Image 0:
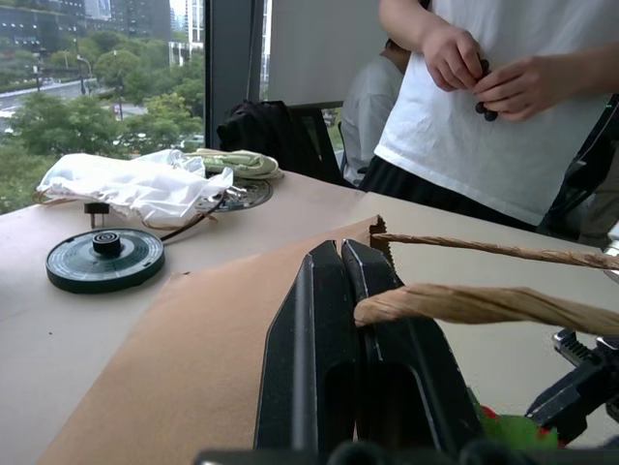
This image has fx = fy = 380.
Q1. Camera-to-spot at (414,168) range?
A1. 759 millimetres.

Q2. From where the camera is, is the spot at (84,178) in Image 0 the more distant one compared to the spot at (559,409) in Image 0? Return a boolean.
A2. True

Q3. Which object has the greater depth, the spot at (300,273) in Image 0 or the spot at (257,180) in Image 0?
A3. The spot at (257,180) in Image 0.

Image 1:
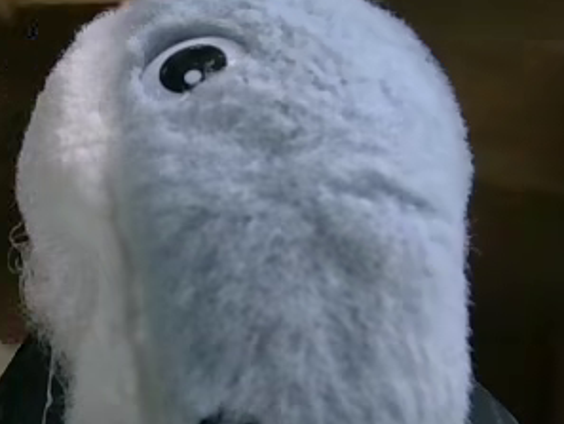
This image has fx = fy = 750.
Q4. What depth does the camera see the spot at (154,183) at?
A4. 61 millimetres.

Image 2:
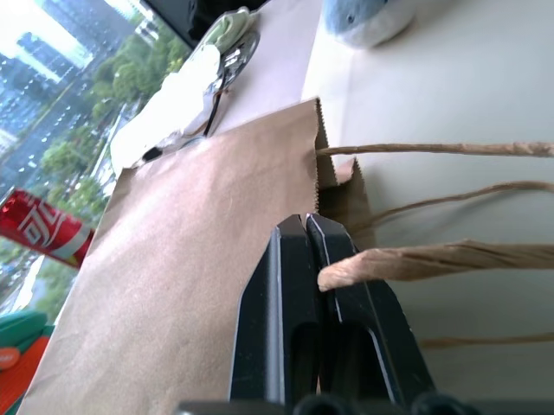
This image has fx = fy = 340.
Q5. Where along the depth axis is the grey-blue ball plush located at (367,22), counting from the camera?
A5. 251 millimetres.

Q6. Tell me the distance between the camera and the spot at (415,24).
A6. 248 millimetres.

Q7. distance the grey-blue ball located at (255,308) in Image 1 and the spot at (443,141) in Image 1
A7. 24 millimetres.

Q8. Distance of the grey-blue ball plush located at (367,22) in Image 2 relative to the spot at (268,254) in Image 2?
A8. 243 millimetres.

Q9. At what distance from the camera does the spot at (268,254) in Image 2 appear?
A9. 75 millimetres.

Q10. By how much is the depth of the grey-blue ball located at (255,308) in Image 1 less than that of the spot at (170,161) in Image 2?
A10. 157 millimetres.

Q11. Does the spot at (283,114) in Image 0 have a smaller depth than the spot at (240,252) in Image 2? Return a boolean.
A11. False

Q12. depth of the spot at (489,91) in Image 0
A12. 561 millimetres.

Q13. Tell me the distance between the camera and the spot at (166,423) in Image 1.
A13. 58 millimetres.

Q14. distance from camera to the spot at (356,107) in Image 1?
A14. 66 millimetres.

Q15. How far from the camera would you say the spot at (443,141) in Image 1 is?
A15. 70 millimetres.

